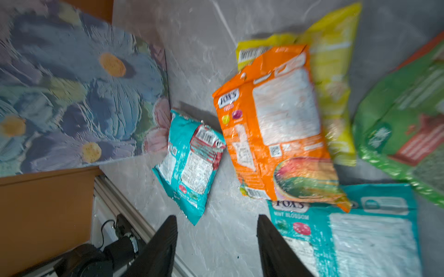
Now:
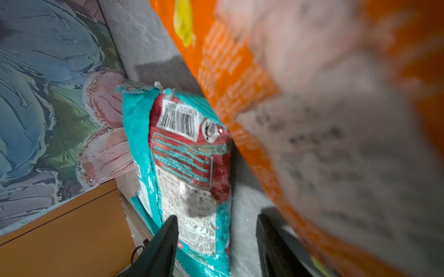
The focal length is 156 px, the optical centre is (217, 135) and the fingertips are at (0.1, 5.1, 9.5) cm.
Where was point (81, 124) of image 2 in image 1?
[149, 122]
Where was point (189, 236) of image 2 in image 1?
[195, 184]
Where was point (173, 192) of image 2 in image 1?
[194, 163]
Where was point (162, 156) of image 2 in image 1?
[195, 148]
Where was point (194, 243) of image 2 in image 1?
[195, 187]
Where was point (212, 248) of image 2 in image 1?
[203, 191]
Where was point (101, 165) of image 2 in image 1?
[151, 144]
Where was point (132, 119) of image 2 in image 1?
[181, 129]
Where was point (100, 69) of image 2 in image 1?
[161, 96]
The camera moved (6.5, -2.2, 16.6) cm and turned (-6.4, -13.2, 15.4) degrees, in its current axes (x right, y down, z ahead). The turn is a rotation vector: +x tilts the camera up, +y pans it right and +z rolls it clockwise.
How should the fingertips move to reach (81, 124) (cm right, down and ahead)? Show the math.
In image 1: (149, 122)
Lens distortion: small
With the camera's turn undone = (149, 122) rotated by (6.4, 13.2, -15.4) degrees = (185, 119)
Disparity in x = 185 - 81 = 104 px
Pixels from centre = 185 - 217 = -32 px
Depth = (focal length * move right - pixels from centre * move ahead) / disparity = (156 * 6.5 - (-32) * 16.6) / 104 = (1014 - (-531.2)) / 104 = 1545.2 / 104 = 14.9 cm
Right of the camera = (x - centre x) * depth / focal length = (81 - 217) * 14.9 / 156 = -13.0 cm
Down from the camera = (y - centre y) * depth / focal length = (124 - 135) * 14.9 / 156 = -1.1 cm
From the fingertips = (right, down, depth) - fingertips = (-13.0, -1.1, 14.9) - (0.1, 5.1, 9.5) = (-13.1, -6.2, 5.4) cm
Between the fingers? no
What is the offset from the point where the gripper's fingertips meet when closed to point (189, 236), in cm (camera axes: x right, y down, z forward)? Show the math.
In image 1: (195, 184)
Lens distortion: small
With the camera's turn undone = (195, 184) rotated by (6.4, 13.2, -15.4) degrees = (242, 165)
Disparity in y = 165 - 236 = -71 px
Pixels from centre = 165 - 135 = 30 px
Depth = (focal length * move down - pixels from centre * move ahead) / disparity = (156 * (-2.2) - 30 * 16.6) / (-71) = (-343.2 - 498) / (-71) = -841.2 / (-71) = 11.8 cm
Right of the camera: about -2.1 cm
Down from the camera: about 7.2 cm
From the fingertips = (right, down, depth) - fingertips = (-2.1, 7.2, 11.8) - (0.1, 5.1, 9.5) = (-2.2, 2.1, 2.3) cm
Between the fingers? no
